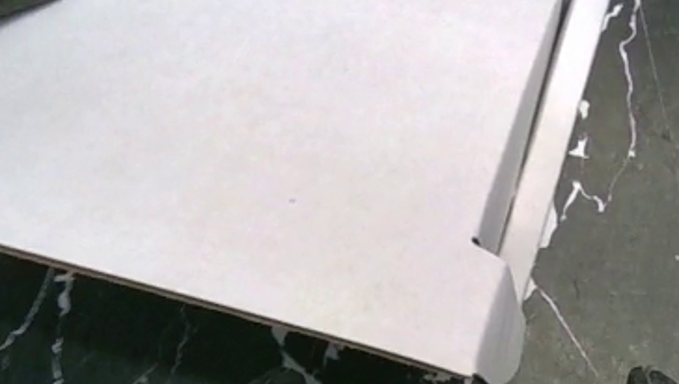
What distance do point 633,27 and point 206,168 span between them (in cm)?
12.3

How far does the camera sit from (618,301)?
18.5 centimetres

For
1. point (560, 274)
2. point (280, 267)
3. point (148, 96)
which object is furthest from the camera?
point (560, 274)

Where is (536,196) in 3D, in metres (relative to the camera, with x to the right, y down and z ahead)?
(0.046, 0.001, 0.185)

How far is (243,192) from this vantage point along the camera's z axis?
0.469ft

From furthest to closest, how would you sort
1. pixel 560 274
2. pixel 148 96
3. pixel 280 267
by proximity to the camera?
pixel 560 274 → pixel 148 96 → pixel 280 267

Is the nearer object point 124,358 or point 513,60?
point 513,60

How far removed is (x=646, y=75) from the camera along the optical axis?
0.665 feet

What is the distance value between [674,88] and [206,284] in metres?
0.133

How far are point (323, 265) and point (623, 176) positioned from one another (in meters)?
0.097

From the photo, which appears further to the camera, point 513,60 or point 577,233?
point 577,233

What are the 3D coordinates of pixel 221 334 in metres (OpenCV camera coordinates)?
(-0.027, 0.034, 0.198)

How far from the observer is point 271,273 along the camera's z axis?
0.434ft

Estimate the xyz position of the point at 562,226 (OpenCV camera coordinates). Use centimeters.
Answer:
(5.5, 0.8, 19.4)

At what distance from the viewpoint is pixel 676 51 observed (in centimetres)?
20.4

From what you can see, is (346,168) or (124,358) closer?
(346,168)

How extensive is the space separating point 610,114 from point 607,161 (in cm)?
1.3

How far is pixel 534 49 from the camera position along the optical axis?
168mm

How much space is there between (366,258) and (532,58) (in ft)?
0.203

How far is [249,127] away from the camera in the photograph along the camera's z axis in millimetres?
153

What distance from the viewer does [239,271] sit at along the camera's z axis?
0.133m

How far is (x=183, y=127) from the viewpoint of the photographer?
15.3cm

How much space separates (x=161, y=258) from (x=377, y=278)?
34 millimetres
